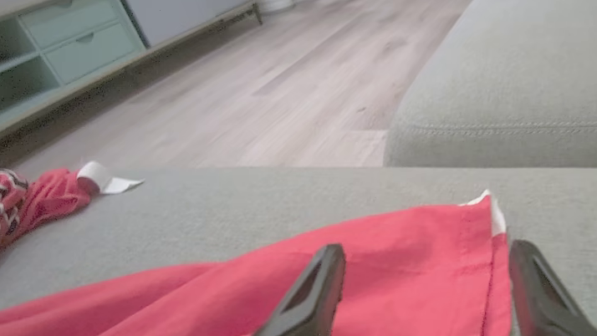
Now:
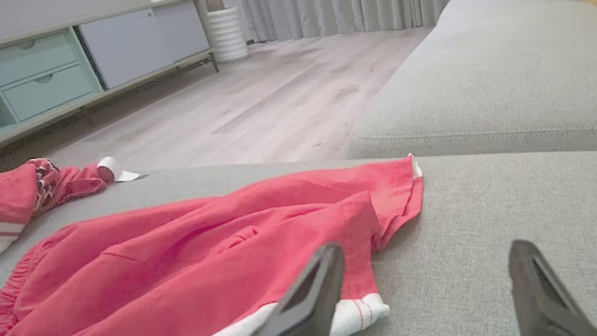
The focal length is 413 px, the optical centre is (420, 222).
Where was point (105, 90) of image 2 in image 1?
[147, 49]
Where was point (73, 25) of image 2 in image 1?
out of view
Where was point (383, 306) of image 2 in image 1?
out of view
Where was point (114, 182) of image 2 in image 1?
[99, 195]
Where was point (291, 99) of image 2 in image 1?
[335, 54]
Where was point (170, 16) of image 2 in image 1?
out of view
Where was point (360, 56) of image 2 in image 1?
[410, 3]
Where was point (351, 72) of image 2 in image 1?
[400, 22]
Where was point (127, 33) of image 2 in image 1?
out of view
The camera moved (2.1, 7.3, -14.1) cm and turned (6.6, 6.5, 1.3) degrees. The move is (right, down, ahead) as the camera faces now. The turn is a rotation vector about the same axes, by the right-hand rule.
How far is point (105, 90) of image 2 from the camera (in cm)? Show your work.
In image 1: (147, 49)
Lens distortion: too large to triangulate
Estimated depth ~ 206.7 cm
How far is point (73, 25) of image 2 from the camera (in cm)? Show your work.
In image 1: out of view, so can't triangulate
Estimated depth ~ 188.0 cm
